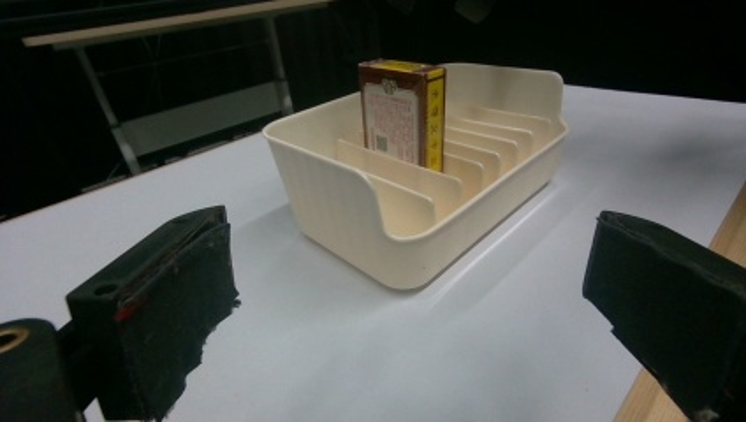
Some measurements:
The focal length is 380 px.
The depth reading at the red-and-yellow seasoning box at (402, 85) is two hundred sixty millimetres.
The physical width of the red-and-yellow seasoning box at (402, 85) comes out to sixty-three millimetres.
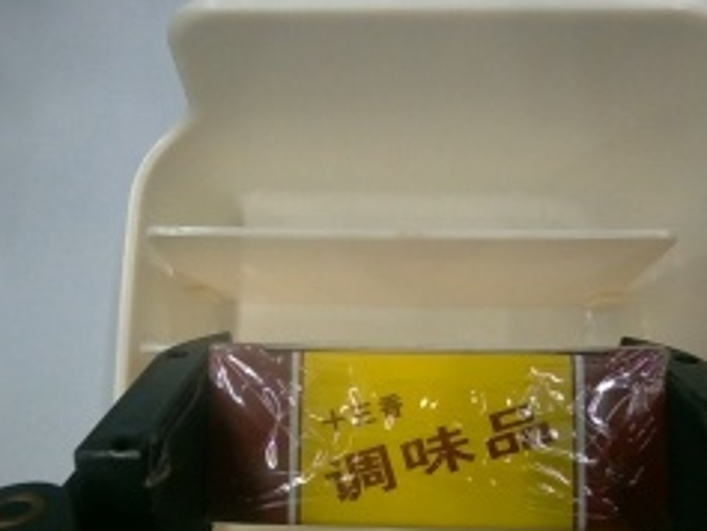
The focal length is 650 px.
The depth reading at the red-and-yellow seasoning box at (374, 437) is seventy-three millimetres.
